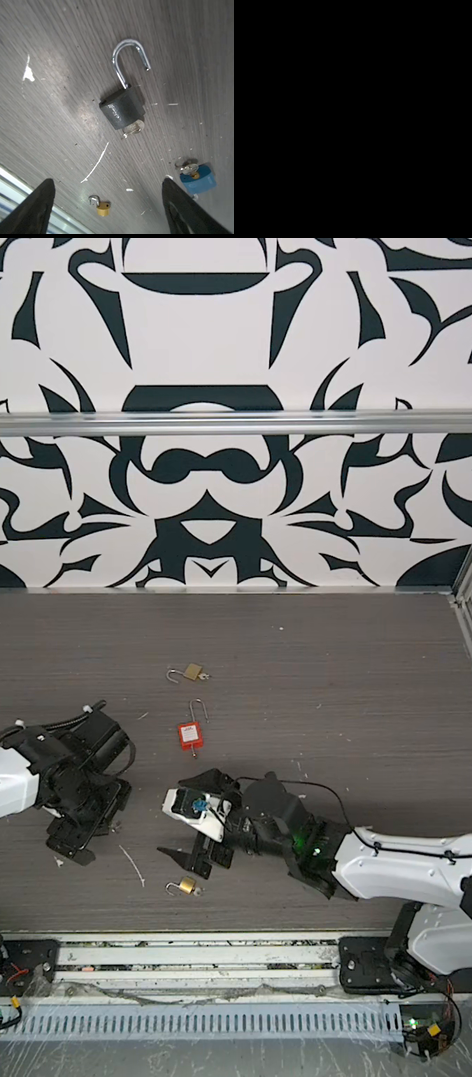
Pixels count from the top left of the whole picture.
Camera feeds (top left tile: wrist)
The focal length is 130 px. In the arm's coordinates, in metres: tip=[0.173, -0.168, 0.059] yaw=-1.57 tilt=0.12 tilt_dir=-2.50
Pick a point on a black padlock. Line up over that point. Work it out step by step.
Black padlock: at (122, 109)
Where the gripper would land: (101, 134)
Error right in the picture ≈ 0.018 m
Error up in the picture ≈ 0.036 m
Picture right, in the arm's axes = (cos(yaw), sin(yaw)) = (cos(-1.57), sin(-1.57)) = (0.001, -1.000)
Picture up, in the arm's axes = (-sin(yaw), cos(yaw)) = (1.000, 0.001)
Move = error right × picture right + error up × picture up = 0.018 × (0.001, -1.000) + 0.036 × (1.000, 0.001) = (0.036, -0.018) m
Goal = tip + move = (0.173, -0.168) + (0.036, -0.018) = (0.209, -0.186) m
Distance to move = √(0.036² + (-0.018)²) = 0.040 m
Lined up already (within 0.02 m)? 0.040 ≥ 0.02, so no
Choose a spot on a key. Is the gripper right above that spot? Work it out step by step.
Key: at (133, 129)
Where the gripper would land: (101, 134)
Error right in the picture ≈ 0.033 m
Error up in the picture ≈ 0.006 m
Picture right, in the arm's axes = (cos(yaw), sin(yaw)) = (cos(-1.57), sin(-1.57)) = (0.001, -1.000)
Picture up, in the arm's axes = (-sin(yaw), cos(yaw)) = (1.000, 0.001)
Move = error right × picture right + error up × picture up = 0.033 × (0.001, -1.000) + 0.006 × (1.000, 0.001) = (0.006, -0.033) m
Goal = tip + move = (0.173, -0.168) + (0.006, -0.033) = (0.179, -0.201) m
Distance to move = √(0.006² + (-0.033)²) = 0.034 m
Lined up (within 0.02 m)? 0.034 ≥ 0.02, so no
